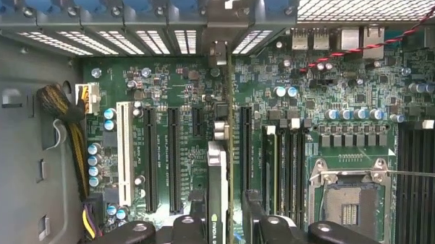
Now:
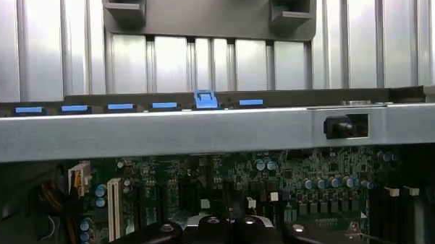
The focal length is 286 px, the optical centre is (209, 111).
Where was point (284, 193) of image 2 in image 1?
[306, 121]
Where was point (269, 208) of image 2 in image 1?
[289, 136]
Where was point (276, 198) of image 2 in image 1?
[297, 125]
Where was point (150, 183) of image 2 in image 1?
[161, 108]
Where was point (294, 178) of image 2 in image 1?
[316, 109]
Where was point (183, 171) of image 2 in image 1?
[197, 96]
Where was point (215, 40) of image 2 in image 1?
out of view
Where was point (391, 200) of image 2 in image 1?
[424, 132]
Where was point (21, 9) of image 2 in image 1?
out of view
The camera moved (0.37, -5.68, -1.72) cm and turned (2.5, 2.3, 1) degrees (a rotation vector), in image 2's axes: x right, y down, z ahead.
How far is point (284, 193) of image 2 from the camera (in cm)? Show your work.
Match in image 1: (306, 121)
Lens distortion: small
Corrected for the turn = (306, 121) rotated by (-2.5, -2.3, -1) degrees = (294, 132)
Shift in y = 132 - 193 = -61 px
Pixels from centre = 132 - 111 = 21 px
Depth = (focal length * move down - pixels from centre * move ahead) / shift = (286 * (-5.68) - 21 * (-1.72)) / (-61) = (-1624.48 - (-36.12)) / (-61) = -1588.36 / (-61) = 26.0 cm
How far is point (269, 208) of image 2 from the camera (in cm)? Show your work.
Match in image 1: (289, 136)
Lens distortion: small
Corrected for the turn = (289, 136) rotated by (-2.5, -2.3, -1) degrees = (278, 147)
Shift in y = 147 - 208 = -61 px
Pixels from centre = 147 - 111 = 36 px
Depth = (focal length * move down - pixels from centre * move ahead) / shift = (286 * (-5.68) - 36 * (-1.72)) / (-61) = (-1624.48 - (-61.92)) / (-61) = -1562.56 / (-61) = 25.6 cm
